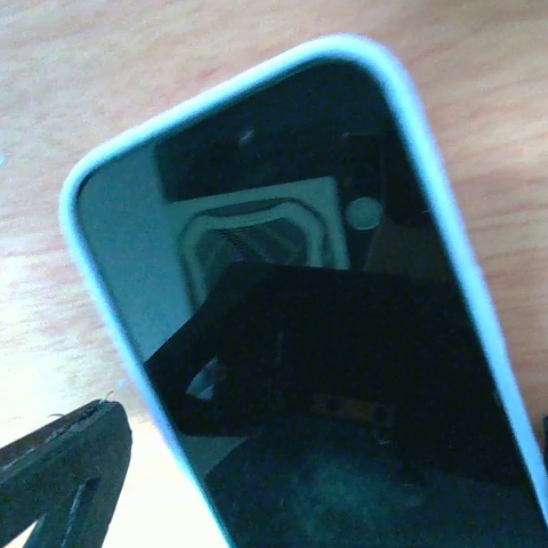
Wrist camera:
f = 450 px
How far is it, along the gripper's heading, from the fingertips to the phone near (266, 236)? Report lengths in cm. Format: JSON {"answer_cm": 2.0}
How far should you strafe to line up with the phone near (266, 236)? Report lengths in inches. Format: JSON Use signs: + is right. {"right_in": -0.6}
